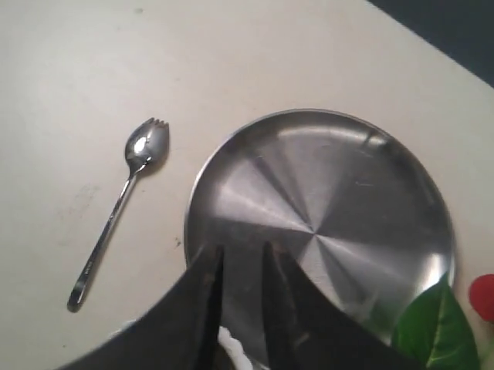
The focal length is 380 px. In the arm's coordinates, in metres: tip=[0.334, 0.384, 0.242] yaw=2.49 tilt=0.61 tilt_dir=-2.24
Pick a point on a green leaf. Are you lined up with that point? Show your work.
Green leaf: pixel (436, 327)
Spot straight below the gripper: (235, 268)
Gap right in the picture ≈ 0.160 m
Gap up in the picture ≈ -0.044 m
Picture right, in the arm's axes = (cos(yaw), sin(yaw)) = (cos(2.49), sin(2.49)) = (-0.795, 0.606)
Picture up, in the arm's axes = (-sin(yaw), cos(yaw)) = (-0.606, -0.795)
Move = gap right * picture right + gap up * picture up = 0.160 * (-0.795, 0.606) + (-0.044) * (-0.606, -0.795) = (-0.101, 0.132) m
Goal = tip + move = (0.334, 0.384) + (-0.101, 0.132) = (0.233, 0.516) m
Distance to move = sqrt((-0.101)^2 + 0.132^2) = 0.166 m
Lined up (within 0.02 m)? 0.166 >= 0.02, so no
